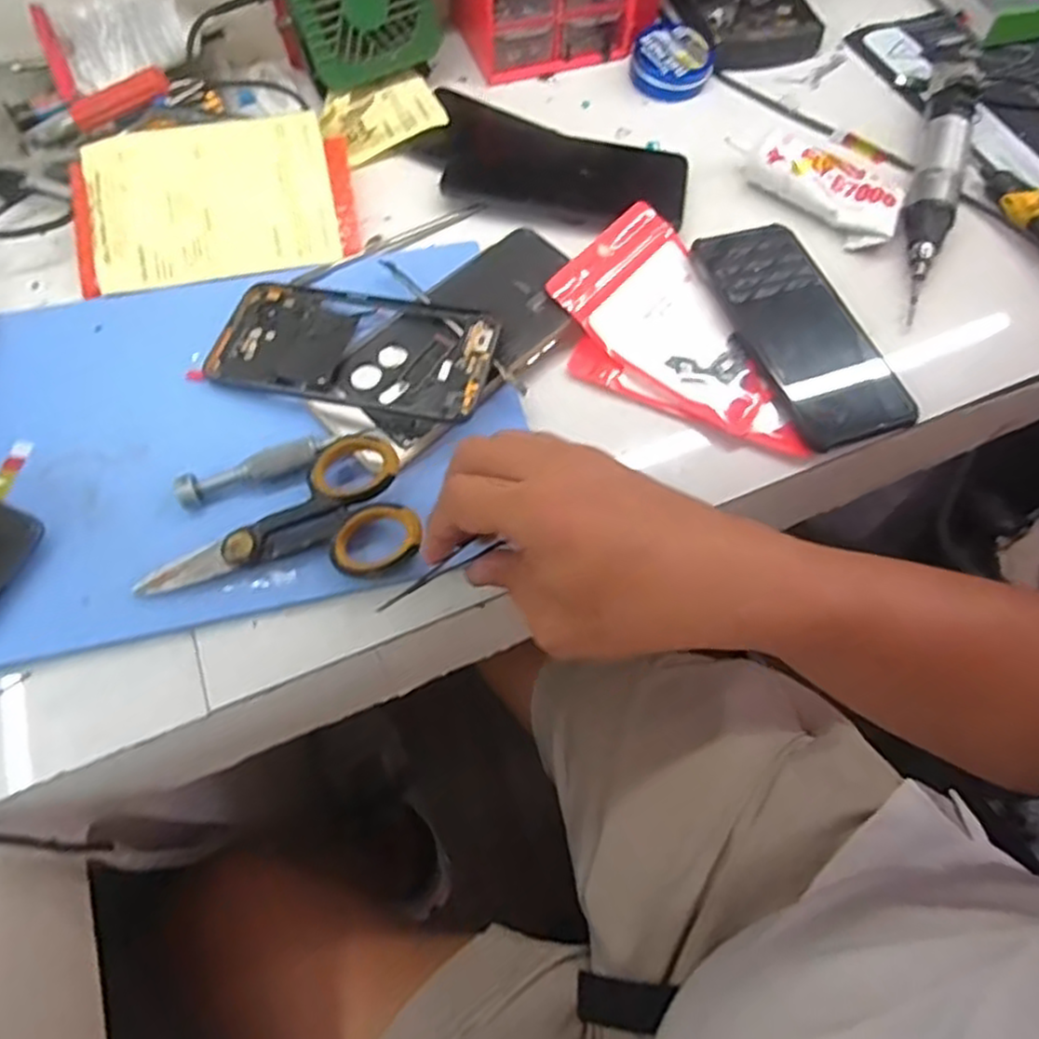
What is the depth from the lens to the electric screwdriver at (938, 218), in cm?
50.8
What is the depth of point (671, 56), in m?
0.576
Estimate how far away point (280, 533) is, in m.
0.365
